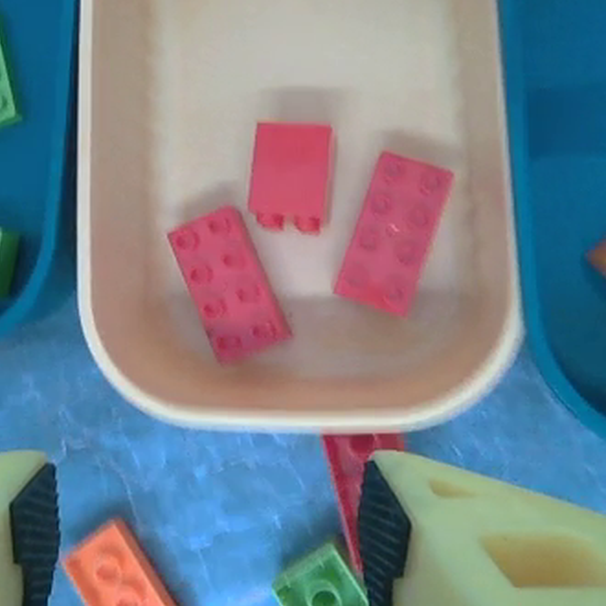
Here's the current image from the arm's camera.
the red lego near (x=212, y=246) estimated length: 2.4 inches
the red lego near (x=212, y=246) aperture needed: 1.3 inches
the red lego near (x=212, y=246) depth: 12.4 inches
